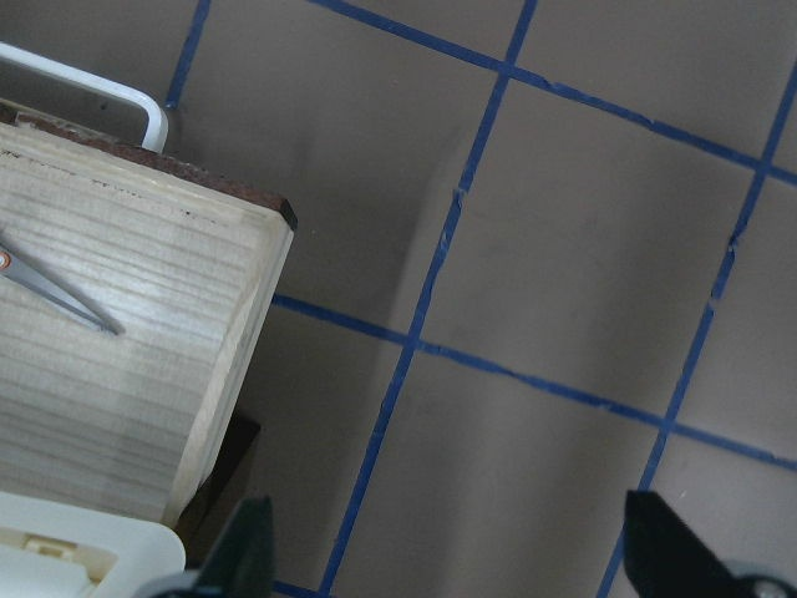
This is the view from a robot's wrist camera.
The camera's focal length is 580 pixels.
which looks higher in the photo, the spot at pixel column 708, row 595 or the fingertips The fingertips
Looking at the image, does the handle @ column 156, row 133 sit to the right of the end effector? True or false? False
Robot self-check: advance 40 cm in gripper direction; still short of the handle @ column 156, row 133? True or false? False
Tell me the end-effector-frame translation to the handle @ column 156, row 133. 15.3 cm to the left, 13.7 cm up and 18.3 cm forward
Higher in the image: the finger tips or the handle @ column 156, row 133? The handle @ column 156, row 133
